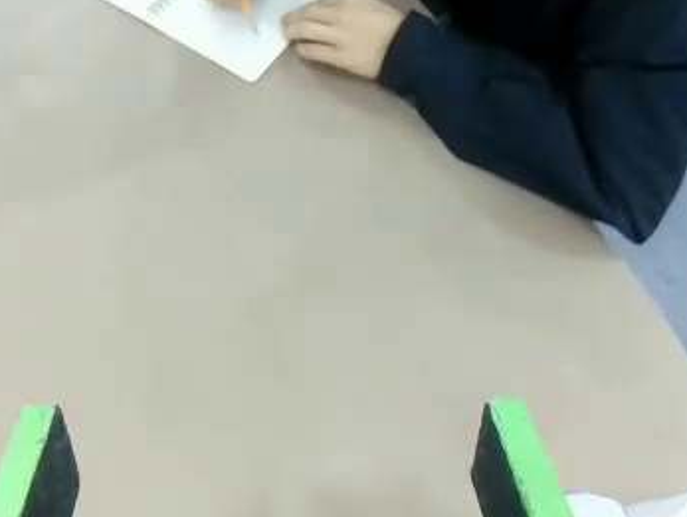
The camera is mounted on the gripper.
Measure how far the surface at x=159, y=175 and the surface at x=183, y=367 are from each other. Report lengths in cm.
17.8 cm
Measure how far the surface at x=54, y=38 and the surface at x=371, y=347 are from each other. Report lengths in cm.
45.7 cm
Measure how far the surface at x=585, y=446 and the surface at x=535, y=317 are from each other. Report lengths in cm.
11.5 cm
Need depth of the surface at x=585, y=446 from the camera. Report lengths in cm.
54.8 cm
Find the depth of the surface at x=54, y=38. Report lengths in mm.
690 mm
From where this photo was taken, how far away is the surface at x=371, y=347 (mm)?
578 mm
